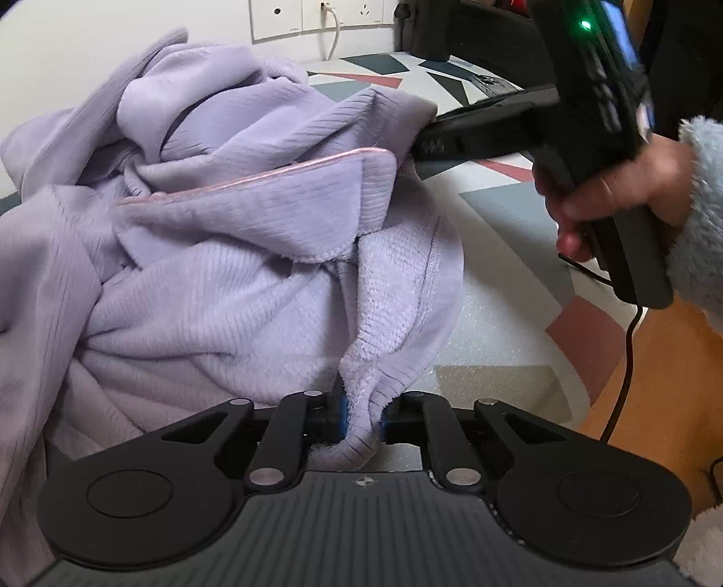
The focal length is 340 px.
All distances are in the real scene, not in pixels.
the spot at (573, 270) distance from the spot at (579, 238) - 9.3 cm
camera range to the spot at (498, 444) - 7.1 cm
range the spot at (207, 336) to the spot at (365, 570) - 12.6 cm
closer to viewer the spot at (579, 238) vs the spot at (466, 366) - The spot at (579, 238)
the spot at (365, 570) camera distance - 3.6 cm
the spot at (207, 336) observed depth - 13.8 cm
